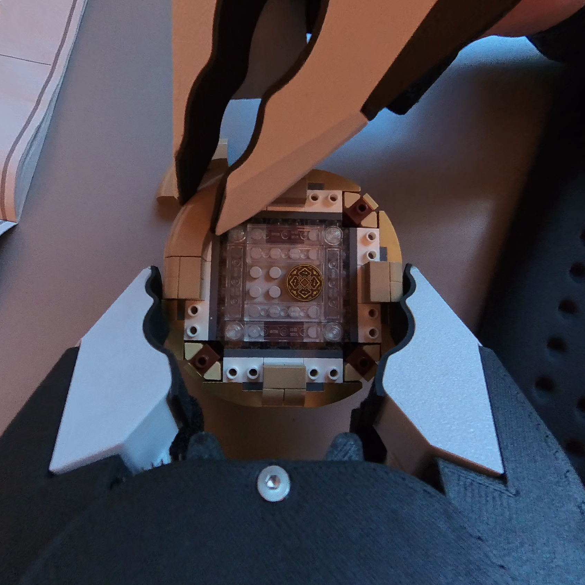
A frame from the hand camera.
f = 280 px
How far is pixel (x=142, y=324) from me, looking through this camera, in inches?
3.6 in.
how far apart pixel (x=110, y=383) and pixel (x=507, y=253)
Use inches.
8.2 in.
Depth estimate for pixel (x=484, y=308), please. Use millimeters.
170 mm.
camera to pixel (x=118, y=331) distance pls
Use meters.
0.088 m.
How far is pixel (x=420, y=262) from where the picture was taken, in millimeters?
171 mm.
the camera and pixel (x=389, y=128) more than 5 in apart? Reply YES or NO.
YES.
